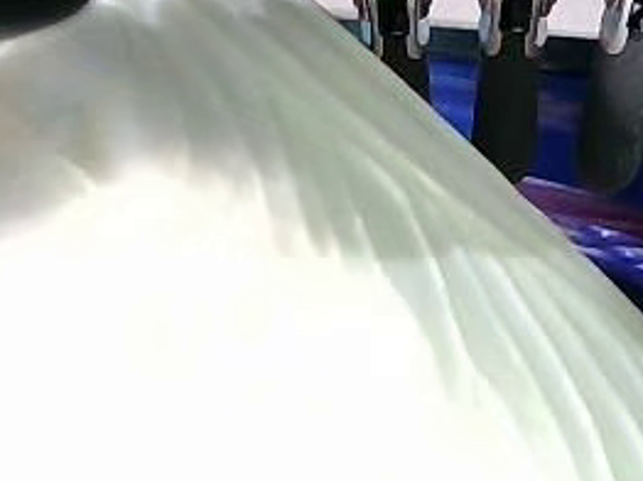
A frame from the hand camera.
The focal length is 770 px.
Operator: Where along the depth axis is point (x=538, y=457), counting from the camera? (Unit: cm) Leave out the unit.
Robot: 10.8
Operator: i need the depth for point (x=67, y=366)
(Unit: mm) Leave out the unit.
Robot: 113
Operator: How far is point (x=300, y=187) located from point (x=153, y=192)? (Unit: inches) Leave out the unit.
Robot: 1.0
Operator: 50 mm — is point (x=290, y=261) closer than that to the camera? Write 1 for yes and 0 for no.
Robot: 0
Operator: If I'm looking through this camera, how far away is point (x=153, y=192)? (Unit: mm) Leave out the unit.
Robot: 124
